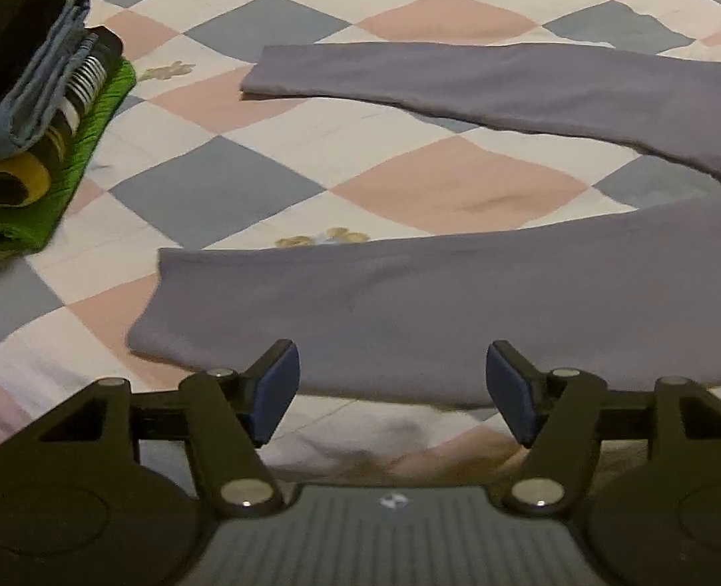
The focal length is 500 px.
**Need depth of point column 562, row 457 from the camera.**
7.0 centimetres

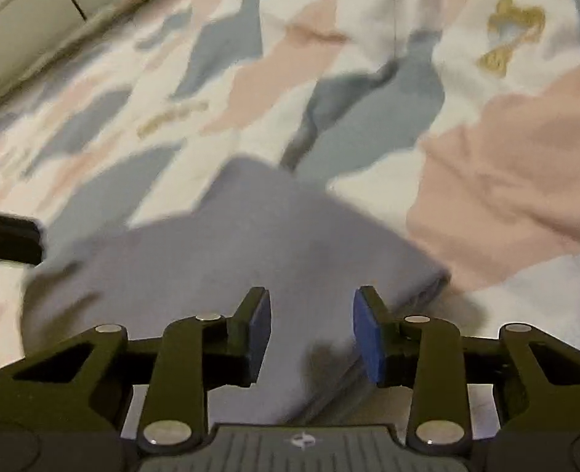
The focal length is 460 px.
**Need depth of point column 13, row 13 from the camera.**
165.8 centimetres

